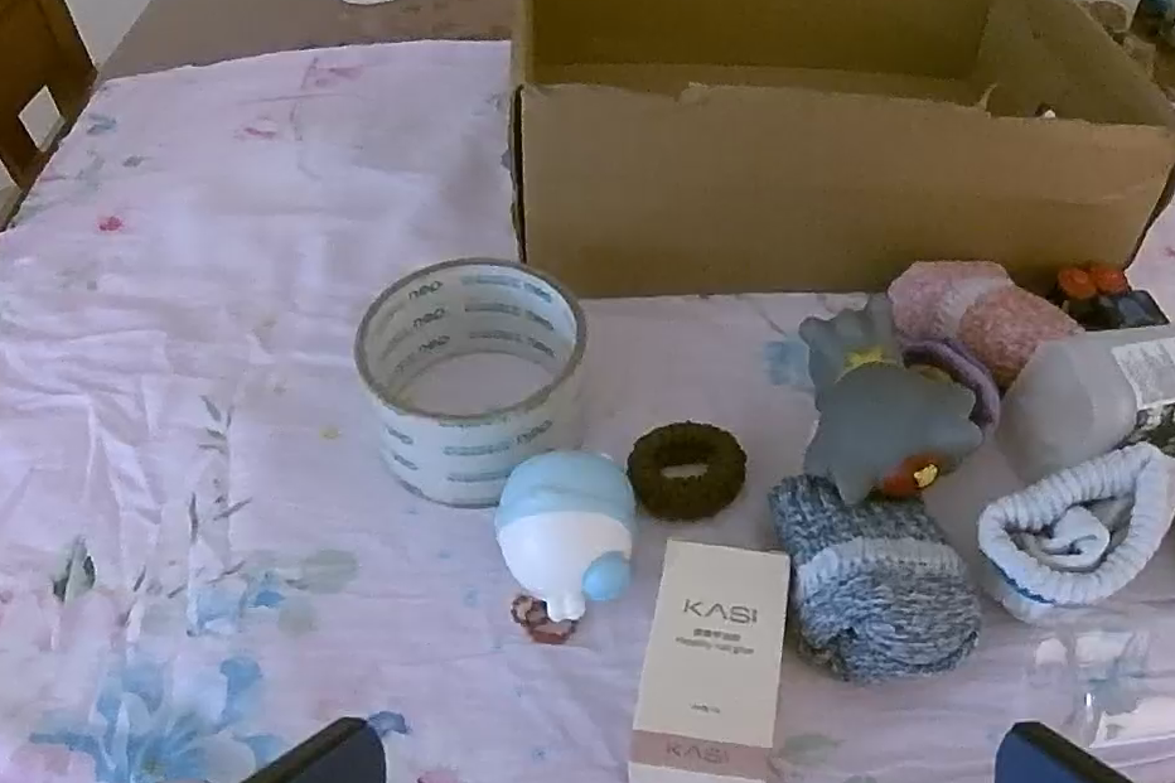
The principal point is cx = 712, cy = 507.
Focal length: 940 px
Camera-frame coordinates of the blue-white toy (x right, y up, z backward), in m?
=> (-0.038, 0.001, -0.286)
